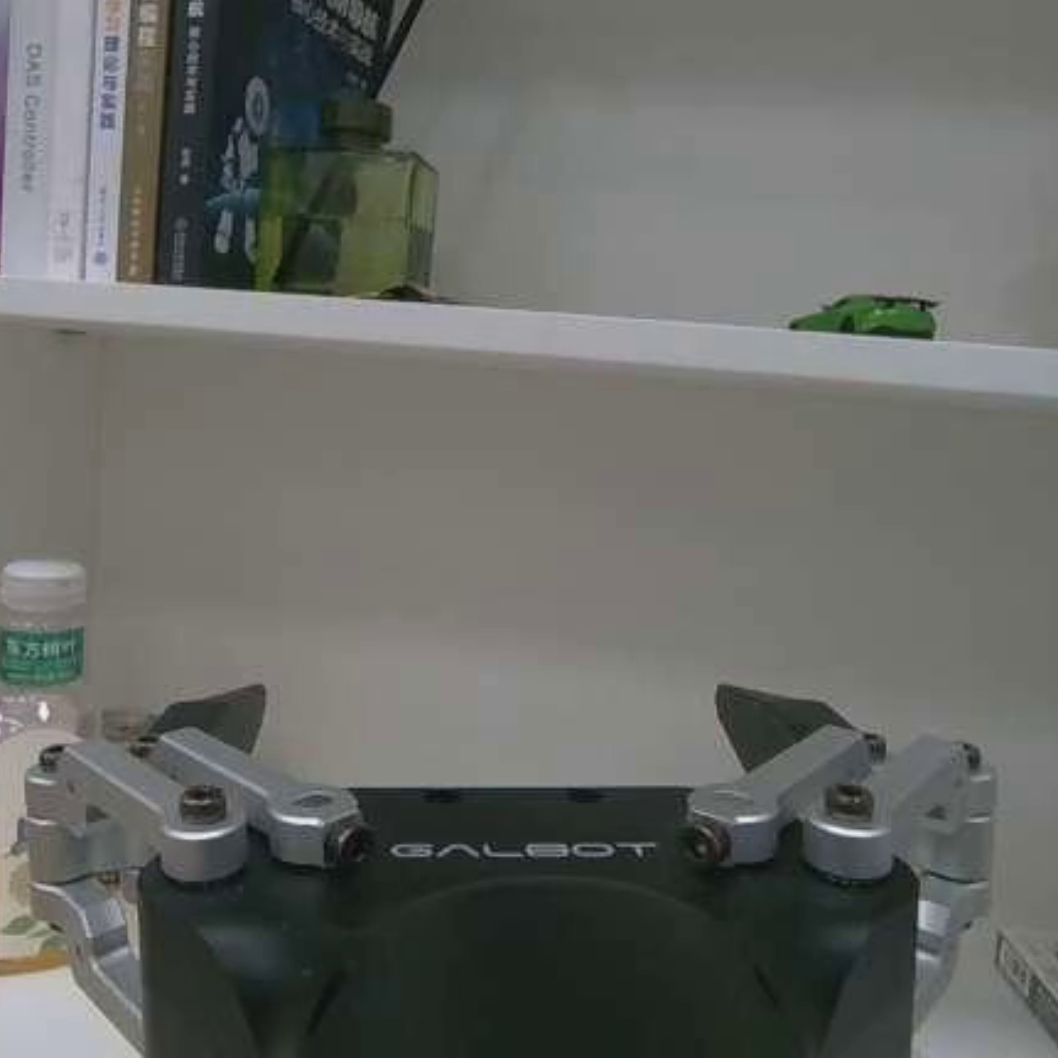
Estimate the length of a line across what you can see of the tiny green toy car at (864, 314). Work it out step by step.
Real span ≈ 4.9 cm
Opposite edges: (819, 311), (934, 319)
Span in pixels = √((934 − 819)² + (319 − 311)²) = 115 px
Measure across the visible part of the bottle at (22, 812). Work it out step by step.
Real span ≈ 20.2 cm
Opposite edges: (16, 969), (34, 560)
Span in pixels = √((34 − 16)² + (969 − 560)²) = 409 px
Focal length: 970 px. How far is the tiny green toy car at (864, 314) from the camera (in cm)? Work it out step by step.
Depth = focal length × real span ÷ span in pixels = 970 × 4.9 ÷ 115 = 41.3 cm
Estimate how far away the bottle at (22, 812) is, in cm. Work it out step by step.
Depth = focal length × real span ÷ span in pixels = 970 × 20.2 ÷ 409 = 47.9 cm
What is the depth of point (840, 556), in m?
0.603
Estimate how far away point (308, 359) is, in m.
0.660
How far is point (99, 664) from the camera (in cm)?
70.8
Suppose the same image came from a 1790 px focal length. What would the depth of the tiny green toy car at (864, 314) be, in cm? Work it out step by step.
Depth = focal length × real span ÷ span in pixels = 1790 × 4.9 ÷ 115 = 76.3 cm
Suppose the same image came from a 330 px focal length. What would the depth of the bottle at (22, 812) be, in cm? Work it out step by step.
Depth = focal length × real span ÷ span in pixels = 330 × 20.2 ÷ 409 = 16.3 cm
